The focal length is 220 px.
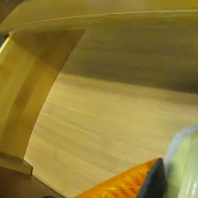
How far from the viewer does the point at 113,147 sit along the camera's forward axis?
227 mm

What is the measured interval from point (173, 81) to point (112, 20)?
0.12 m

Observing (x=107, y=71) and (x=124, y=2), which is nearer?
(x=124, y=2)

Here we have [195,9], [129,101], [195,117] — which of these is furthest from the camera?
[129,101]

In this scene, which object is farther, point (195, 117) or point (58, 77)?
point (58, 77)

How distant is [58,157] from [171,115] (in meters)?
0.15

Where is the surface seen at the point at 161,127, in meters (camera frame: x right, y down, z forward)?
(0.058, 0.031, 0.206)

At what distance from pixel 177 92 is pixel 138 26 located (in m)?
0.11

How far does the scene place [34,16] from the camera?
21.6 cm

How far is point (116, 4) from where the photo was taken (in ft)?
0.45

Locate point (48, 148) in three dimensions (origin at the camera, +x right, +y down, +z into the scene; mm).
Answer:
(-74, 71, 284)

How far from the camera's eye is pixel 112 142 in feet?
0.76

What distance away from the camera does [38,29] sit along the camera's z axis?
0.20 metres

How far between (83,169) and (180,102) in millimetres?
135

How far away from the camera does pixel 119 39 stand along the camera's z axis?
0.977ft

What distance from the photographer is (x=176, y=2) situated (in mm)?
106

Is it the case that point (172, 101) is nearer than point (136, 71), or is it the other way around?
point (172, 101)

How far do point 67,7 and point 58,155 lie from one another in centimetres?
18.5

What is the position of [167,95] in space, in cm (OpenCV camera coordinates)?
(6.9, -0.4, 21.6)

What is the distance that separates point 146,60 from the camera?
25.3 centimetres

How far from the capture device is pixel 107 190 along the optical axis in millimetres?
115

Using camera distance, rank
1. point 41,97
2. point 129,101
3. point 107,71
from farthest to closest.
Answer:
1. point 41,97
2. point 107,71
3. point 129,101

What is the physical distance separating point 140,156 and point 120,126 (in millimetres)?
44
